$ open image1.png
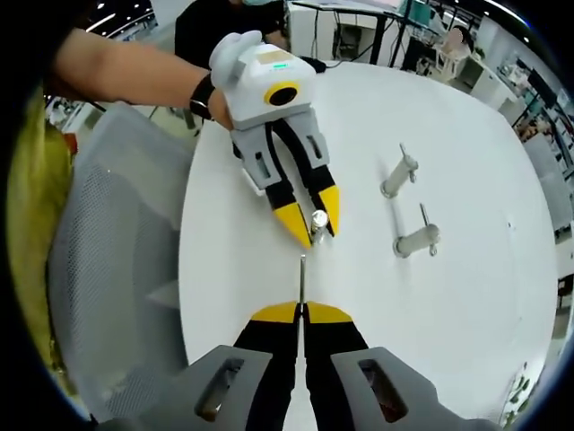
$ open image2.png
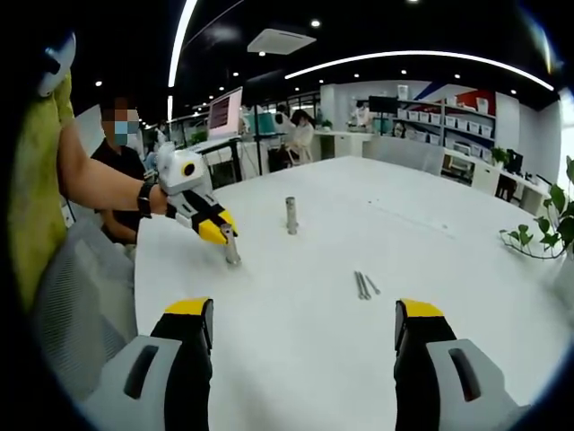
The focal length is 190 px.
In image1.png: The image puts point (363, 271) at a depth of 7.6 in.
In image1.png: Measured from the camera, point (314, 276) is 7.6 in away.
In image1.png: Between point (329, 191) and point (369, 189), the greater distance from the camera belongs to point (369, 189).
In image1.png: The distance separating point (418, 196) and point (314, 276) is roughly 6.9 in.
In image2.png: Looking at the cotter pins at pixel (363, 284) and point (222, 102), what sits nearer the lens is the cotter pins at pixel (363, 284).
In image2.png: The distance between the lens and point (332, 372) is 5.7 in.
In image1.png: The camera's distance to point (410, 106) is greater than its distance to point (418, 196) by 2.8 in.
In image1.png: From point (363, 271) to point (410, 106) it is 13.9 in.
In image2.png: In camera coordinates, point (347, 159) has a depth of 42.3 in.
